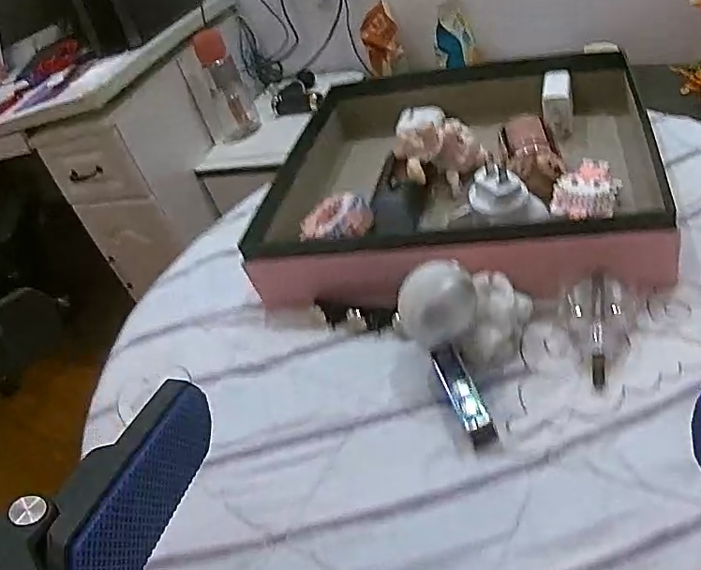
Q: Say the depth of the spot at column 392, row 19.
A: 126 centimetres
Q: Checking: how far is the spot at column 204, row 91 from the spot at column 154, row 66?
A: 14 centimetres
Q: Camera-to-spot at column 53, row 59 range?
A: 134 centimetres
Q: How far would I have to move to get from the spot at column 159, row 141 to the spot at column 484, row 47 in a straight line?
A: 77 centimetres
